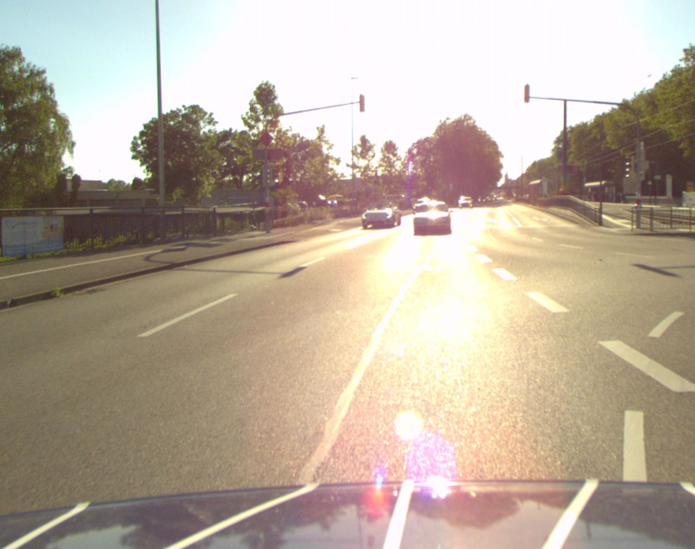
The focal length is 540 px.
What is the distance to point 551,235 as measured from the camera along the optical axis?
21.9 meters

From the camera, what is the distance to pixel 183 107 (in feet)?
229

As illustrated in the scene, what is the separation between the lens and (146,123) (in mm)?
64937

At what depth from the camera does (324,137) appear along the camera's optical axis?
4403 cm

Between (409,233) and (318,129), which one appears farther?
(318,129)

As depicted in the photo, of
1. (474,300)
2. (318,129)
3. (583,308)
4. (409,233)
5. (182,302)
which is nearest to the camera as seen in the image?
(583,308)

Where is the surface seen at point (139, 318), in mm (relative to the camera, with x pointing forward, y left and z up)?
(8746, 3057, -605)

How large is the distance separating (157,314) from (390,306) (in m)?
3.61

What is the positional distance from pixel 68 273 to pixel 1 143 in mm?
40229

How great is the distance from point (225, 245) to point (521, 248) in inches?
409

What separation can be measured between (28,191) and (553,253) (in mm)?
44284

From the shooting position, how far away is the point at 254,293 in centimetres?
1042

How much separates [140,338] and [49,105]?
148 feet

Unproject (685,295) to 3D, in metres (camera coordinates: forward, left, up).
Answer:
(8.46, -5.59, -0.35)

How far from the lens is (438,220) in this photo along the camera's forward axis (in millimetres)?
25424

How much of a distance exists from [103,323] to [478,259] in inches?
360

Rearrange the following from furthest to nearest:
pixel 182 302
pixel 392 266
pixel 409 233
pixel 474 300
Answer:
pixel 409 233 → pixel 392 266 → pixel 182 302 → pixel 474 300

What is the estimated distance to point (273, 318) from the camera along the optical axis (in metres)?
8.27

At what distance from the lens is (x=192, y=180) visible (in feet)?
217

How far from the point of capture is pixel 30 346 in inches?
292

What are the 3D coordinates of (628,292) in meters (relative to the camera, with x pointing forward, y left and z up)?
(8.91, -4.85, -0.32)

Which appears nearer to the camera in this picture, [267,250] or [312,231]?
[267,250]

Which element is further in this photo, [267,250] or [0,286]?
[267,250]
